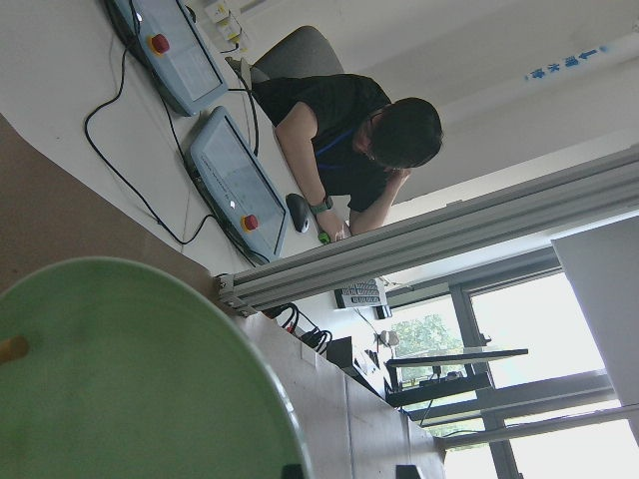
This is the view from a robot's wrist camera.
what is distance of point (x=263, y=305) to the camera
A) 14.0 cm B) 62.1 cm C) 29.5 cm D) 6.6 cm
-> B)
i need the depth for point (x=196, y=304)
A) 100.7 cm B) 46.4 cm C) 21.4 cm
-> C)
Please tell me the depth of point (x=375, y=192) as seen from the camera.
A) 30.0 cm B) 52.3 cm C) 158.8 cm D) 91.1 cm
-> C)
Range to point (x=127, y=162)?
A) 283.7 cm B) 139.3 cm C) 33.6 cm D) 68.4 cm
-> D)
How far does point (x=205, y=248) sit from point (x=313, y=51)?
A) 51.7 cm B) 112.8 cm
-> B)
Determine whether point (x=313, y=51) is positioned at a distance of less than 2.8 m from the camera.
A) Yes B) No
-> A)
